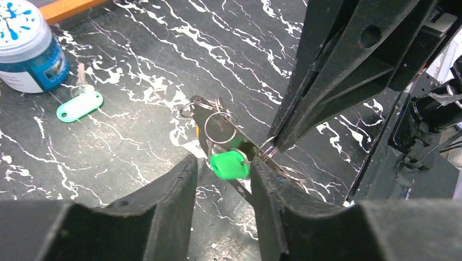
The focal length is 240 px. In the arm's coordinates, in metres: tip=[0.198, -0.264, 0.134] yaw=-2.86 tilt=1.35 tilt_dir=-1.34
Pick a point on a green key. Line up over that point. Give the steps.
Green key: pixel (230, 169)
Going straight down, the gripper lands at: (197, 197)
Error right in the image ≈ 0.010 m
Error up in the image ≈ 0.001 m
Image right, in the arm's axes = (cos(yaw), sin(yaw)) = (cos(-2.86), sin(-2.86)) = (-0.961, -0.278)
Image up, in the arm's axes = (-sin(yaw), cos(yaw)) = (0.278, -0.961)
Move = error right · image right + error up · image up = 0.010 · (-0.961, -0.278) + 0.001 · (0.278, -0.961) = (-0.009, -0.004) m
Goal = tip + move = (0.198, -0.264) + (-0.009, -0.004) = (0.189, -0.268) m
Length of the move = √((-0.009)² + (-0.004)²) = 0.010 m
Lined up before the move (within 0.02 m)? 0.010 < 0.02, so yes
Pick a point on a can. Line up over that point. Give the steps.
Can: pixel (34, 63)
Going straight down, the gripper lands at: (197, 197)
Error right in the image ≈ -0.171 m
Error up in the image ≈ 0.108 m
Image right, in the arm's axes = (cos(yaw), sin(yaw)) = (cos(-2.86), sin(-2.86)) = (-0.961, -0.278)
Image up, in the arm's axes = (-sin(yaw), cos(yaw)) = (0.278, -0.961)
Move = error right · image right + error up · image up = -0.171 · (-0.961, -0.278) + 0.108 · (0.278, -0.961) = (0.194, -0.056) m
Goal = tip + move = (0.198, -0.264) + (0.194, -0.056) = (0.392, -0.320) m
Length of the move = √(0.194² + (-0.056)²) = 0.202 m
Lined up before the move (within 0.02 m)? 0.202 ≥ 0.02, so no
